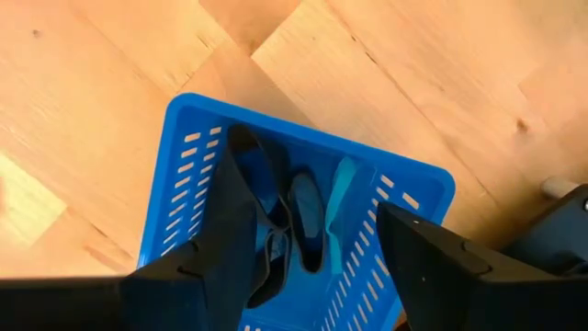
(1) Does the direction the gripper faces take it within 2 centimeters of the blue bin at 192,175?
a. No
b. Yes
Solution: a
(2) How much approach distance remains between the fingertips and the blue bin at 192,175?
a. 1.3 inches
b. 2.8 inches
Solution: a
